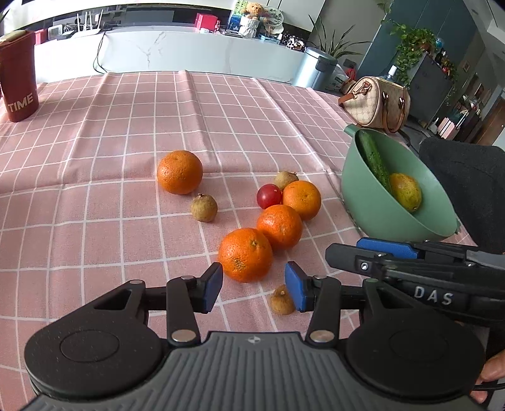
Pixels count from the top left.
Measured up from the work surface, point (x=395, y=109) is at seventy-six millimetres.
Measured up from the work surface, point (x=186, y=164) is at thirty-four millimetres.
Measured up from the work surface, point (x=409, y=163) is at sixty-three millimetres.
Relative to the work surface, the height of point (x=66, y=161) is zero millimetres.
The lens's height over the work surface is one hundred eighty-seven millimetres.
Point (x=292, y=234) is thirty-two millimetres above the work surface.
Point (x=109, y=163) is zero millimetres above the work surface.
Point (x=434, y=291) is one hundred twenty-five millimetres above the work surface.
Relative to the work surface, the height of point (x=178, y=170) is thirty-two millimetres.
